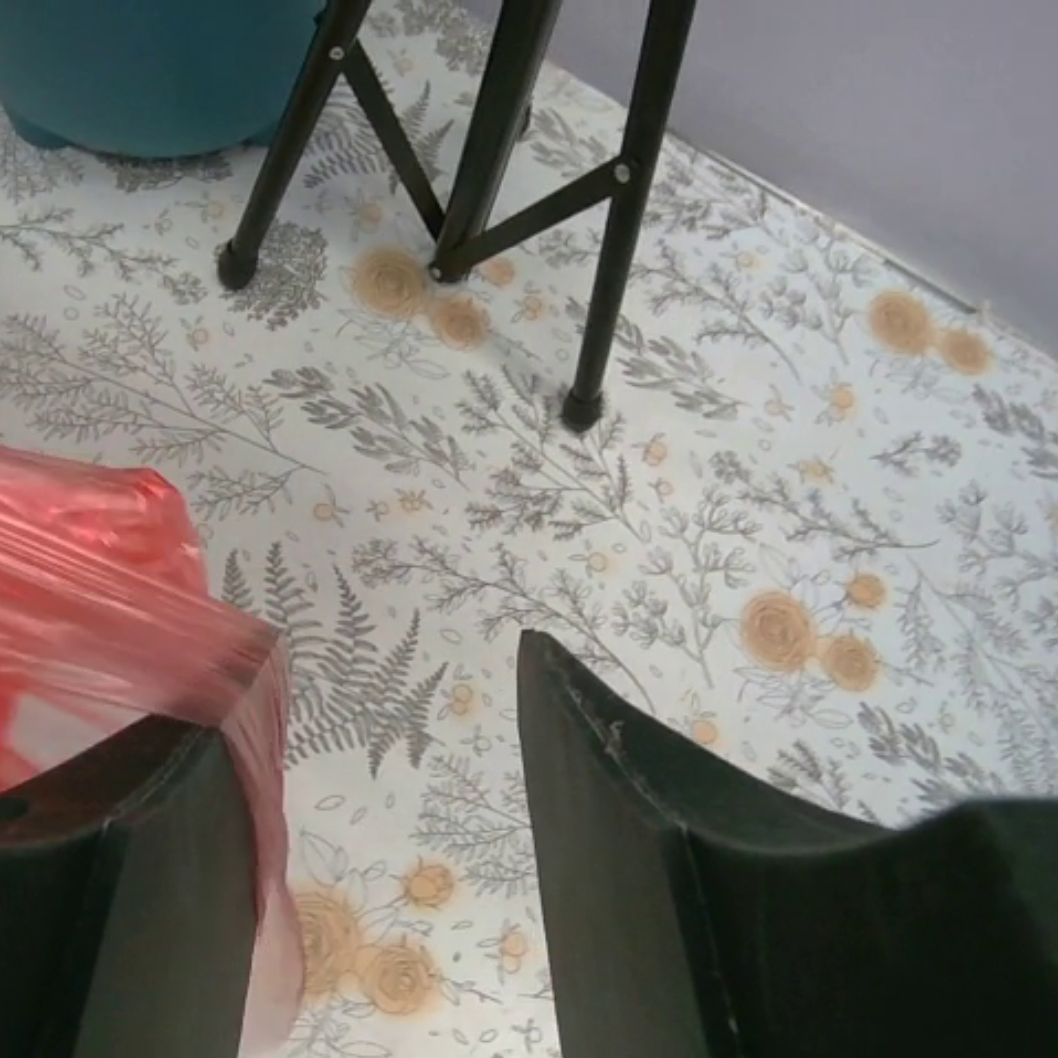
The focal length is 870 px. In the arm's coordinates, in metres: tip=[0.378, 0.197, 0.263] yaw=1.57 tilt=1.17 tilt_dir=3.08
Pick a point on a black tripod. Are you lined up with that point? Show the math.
Black tripod: at (502, 131)
Where the gripper would land, going straight down: (331, 745)
Gap right in the image ≈ 0.055 m
Gap up in the image ≈ 0.229 m
Image right, in the arm's axes = (cos(yaw), sin(yaw)) = (cos(1.57), sin(1.57)) = (0.001, 1.000)
Image up, in the arm's axes = (-sin(yaw), cos(yaw)) = (-1.000, 0.001)
Move = gap right × image right + gap up × image up = 0.055 × (0.001, 1.000) + 0.229 × (-1.000, 0.001) = (-0.229, 0.055) m
New position = tip + move = (0.378, 0.197) + (-0.229, 0.055) = (0.149, 0.252) m
Distance to move = √((-0.229)² + 0.055²) = 0.236 m
Lined up (within 0.02 m)? 0.236 ≥ 0.02, so no
